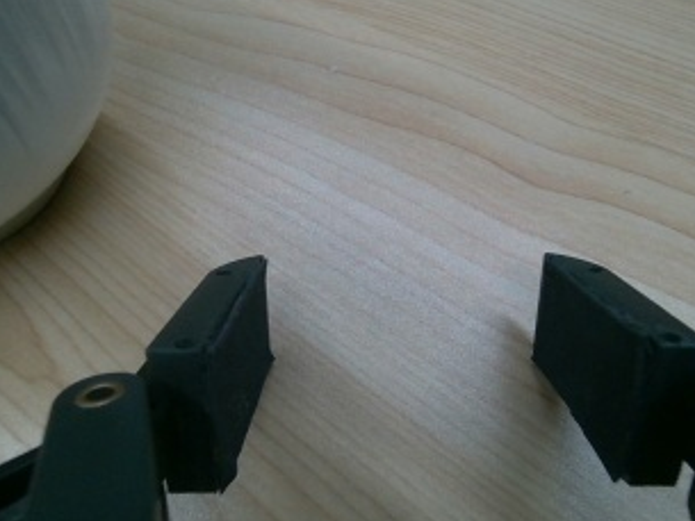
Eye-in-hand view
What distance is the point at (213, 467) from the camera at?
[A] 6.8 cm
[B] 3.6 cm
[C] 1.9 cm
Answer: A
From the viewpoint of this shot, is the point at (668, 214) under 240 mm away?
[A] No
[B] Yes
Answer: B
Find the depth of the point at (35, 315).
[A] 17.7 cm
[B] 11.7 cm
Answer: B
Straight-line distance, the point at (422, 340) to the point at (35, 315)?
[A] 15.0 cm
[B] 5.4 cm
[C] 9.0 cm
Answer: C
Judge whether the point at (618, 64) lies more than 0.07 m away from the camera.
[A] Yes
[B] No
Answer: A
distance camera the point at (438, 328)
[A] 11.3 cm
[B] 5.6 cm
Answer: A
